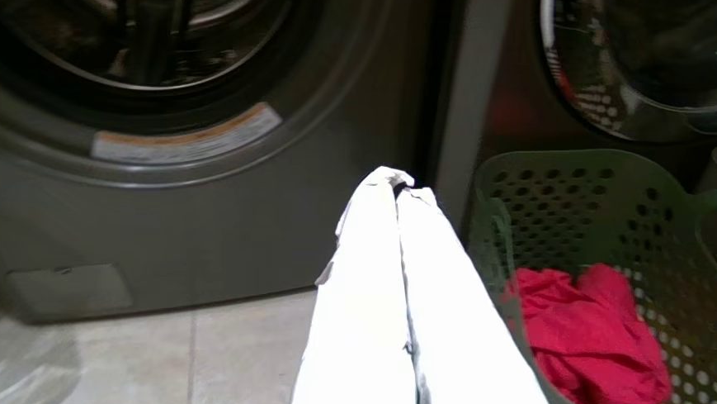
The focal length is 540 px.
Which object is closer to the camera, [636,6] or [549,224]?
[636,6]

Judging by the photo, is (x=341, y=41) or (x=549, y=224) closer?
(x=341, y=41)

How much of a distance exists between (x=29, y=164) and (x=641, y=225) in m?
0.818

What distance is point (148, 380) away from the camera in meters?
0.804

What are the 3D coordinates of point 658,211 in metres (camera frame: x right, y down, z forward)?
(0.406, 0.014, 0.739)

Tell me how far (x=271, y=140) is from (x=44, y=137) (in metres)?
0.279

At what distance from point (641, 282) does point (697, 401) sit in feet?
0.583

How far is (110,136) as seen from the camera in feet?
2.227

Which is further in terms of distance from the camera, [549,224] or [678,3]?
[549,224]

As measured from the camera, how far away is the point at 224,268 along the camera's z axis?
2.740ft

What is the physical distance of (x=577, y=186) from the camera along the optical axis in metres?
0.792

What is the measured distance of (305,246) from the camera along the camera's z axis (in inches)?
33.49

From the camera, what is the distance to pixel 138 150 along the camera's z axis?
693mm

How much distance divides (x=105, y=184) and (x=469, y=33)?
0.496 m

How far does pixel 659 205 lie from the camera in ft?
2.413

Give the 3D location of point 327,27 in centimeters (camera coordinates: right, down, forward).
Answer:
(-3.8, -20.6, 64.5)

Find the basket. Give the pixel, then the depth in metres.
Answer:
[633, 197], 0.776 metres

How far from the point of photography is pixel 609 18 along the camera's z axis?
643 mm
